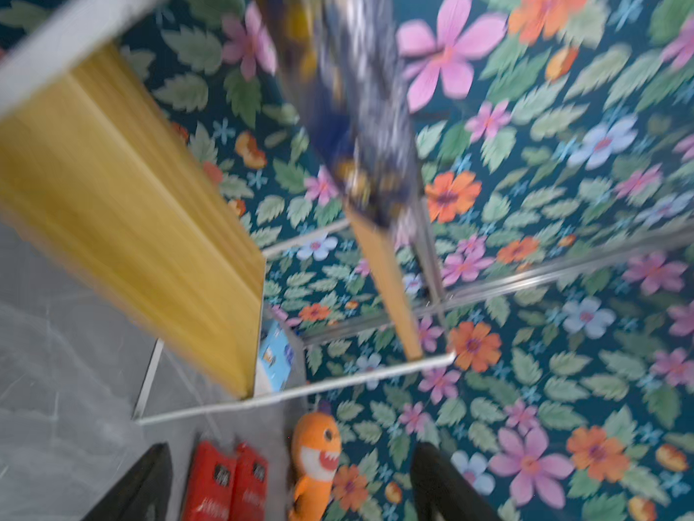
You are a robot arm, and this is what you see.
If you stretched a string from pixel [520, 498] straight to pixel [282, 176], how long would it be, in cm? -> 74.5 cm
If you stretched a string from pixel [81, 507] straight to pixel [103, 228], how long would it be, in cm? -> 26.3 cm
If you stretched a string from pixel [561, 466] straight to pixel [144, 243], how long would it be, in cm? -> 84.2 cm
